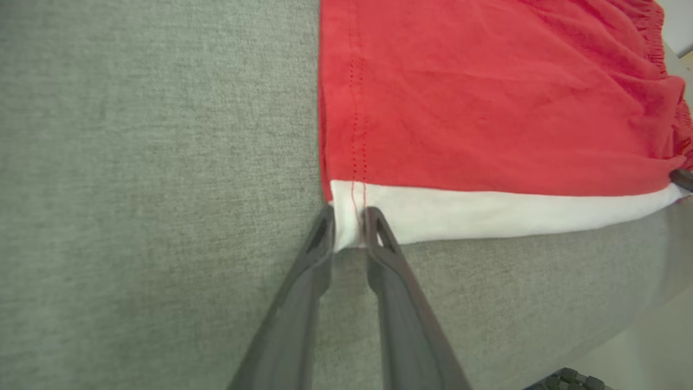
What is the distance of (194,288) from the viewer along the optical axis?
0.256 ft

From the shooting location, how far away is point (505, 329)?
0.371 ft

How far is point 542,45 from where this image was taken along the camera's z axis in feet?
0.51

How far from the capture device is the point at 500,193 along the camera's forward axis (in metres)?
0.12

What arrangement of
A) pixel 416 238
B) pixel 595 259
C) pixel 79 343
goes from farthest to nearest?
pixel 595 259
pixel 416 238
pixel 79 343

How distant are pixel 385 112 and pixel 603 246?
0.15 m

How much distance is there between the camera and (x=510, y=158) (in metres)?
0.12

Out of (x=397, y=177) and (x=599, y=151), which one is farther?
(x=599, y=151)

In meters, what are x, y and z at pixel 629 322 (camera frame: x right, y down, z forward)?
(0.166, 0.078, 0.142)

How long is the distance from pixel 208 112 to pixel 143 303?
0.06 m

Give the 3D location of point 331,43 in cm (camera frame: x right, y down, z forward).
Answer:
(-0.5, -6.1, 11.1)

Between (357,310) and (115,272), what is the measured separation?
75 millimetres

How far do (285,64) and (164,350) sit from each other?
0.10 meters

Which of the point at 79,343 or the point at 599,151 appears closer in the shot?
the point at 79,343

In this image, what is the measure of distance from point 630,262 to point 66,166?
0.27 meters

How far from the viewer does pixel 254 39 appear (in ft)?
0.33

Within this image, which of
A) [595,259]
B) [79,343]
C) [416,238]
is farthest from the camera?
[595,259]

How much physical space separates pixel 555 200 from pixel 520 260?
0.116 feet

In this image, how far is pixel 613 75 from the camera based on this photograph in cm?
17.1

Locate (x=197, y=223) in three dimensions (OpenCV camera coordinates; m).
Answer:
(-0.045, 0.011, 0.081)

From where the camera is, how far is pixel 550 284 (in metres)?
0.13

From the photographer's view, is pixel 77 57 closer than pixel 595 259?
Yes

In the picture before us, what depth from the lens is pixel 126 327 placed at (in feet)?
0.23
